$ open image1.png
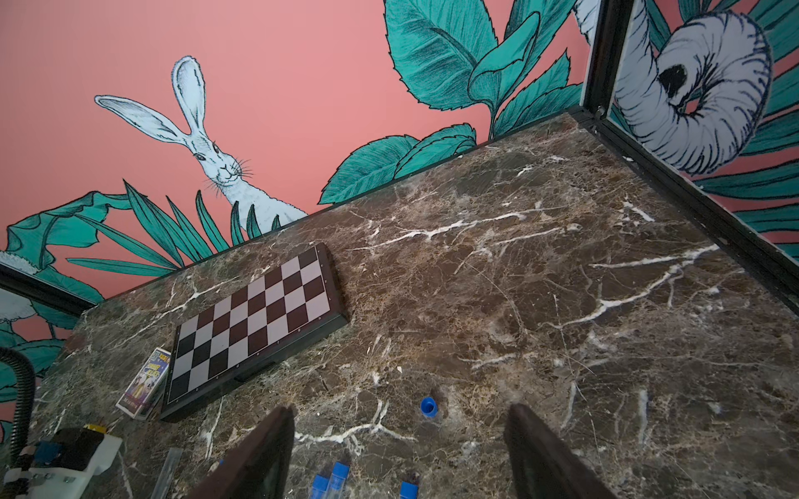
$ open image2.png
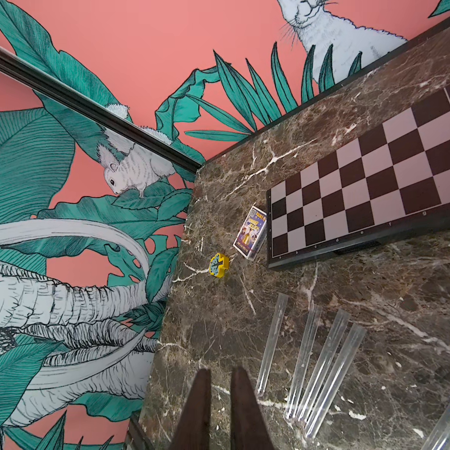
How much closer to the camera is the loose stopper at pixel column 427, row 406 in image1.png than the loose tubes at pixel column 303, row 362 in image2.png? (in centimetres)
5.9 centimeters

